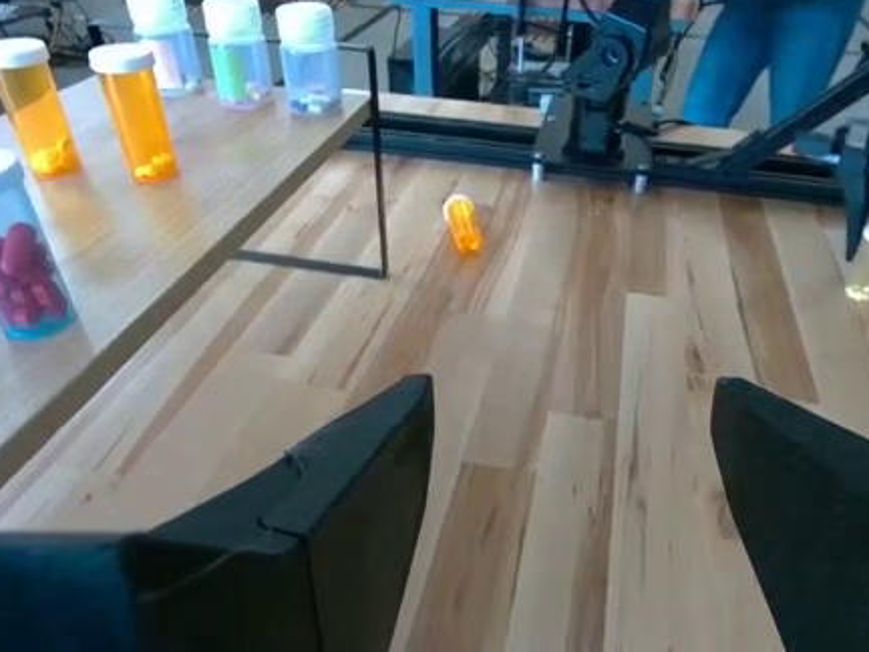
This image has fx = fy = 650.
To avoid the small bottle seen at x=11, y=57, does the gripper need to move down or up in the image? Answer: Down
What lateral direction should the gripper take to approach the small bottle seen at x=11, y=57? Answer: Left
Would the fingertips end up beyond the small bottle seen at x=11, y=57 if the gripper moved forward exactly 300 mm? Answer: Yes
